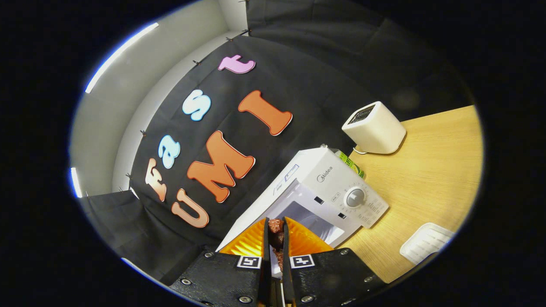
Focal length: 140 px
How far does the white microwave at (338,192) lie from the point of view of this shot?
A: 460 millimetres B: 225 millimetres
B
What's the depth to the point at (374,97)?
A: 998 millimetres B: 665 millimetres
B
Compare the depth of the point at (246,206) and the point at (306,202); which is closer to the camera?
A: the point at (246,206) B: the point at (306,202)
B
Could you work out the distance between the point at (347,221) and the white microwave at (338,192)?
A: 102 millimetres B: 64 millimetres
A
